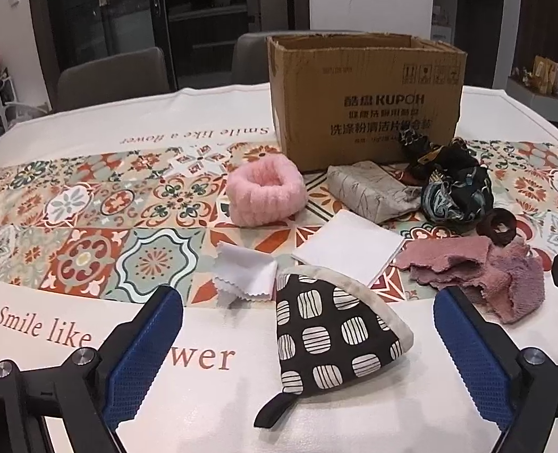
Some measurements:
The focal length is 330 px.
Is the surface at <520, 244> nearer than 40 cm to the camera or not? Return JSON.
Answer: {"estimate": true}
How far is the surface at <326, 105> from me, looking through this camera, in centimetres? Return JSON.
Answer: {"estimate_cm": 33.8}
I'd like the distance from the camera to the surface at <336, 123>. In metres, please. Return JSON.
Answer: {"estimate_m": 0.354}
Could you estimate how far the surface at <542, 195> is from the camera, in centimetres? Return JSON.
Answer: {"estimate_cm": 32.9}
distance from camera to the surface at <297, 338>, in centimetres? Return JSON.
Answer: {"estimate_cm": 20.2}
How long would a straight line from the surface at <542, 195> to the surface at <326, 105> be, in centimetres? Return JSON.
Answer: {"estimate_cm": 31.2}
